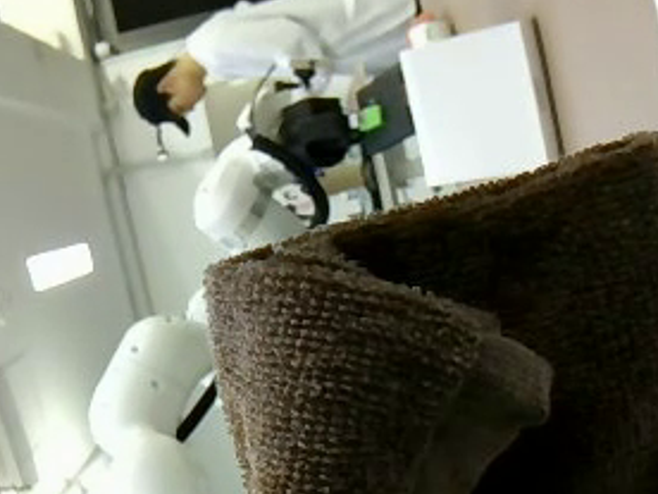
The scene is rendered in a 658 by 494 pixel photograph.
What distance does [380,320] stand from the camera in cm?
11.4

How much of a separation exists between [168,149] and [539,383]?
5.955 m

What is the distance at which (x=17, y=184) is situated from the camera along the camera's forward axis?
14.741ft

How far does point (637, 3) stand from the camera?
40.9 centimetres

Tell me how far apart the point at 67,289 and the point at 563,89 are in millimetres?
4608

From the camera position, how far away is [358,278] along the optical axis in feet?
0.386

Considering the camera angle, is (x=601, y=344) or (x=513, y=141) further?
(x=513, y=141)

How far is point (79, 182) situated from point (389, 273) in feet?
18.842

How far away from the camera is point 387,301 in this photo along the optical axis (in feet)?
0.379

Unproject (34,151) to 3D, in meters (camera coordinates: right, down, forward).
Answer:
(-1.716, -0.591, 4.907)

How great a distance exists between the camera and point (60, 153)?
534.3cm

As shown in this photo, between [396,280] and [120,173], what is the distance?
6012 mm

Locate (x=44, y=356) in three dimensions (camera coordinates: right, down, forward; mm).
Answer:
(-1447, 536, 4233)

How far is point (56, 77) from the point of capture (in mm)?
5689

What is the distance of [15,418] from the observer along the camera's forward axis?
3.656 meters

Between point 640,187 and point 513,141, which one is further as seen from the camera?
point 513,141

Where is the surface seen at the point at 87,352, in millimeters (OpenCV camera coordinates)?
(-1396, 588, 4863)

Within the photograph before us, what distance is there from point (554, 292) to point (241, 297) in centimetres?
4.8

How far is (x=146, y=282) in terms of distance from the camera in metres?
5.930
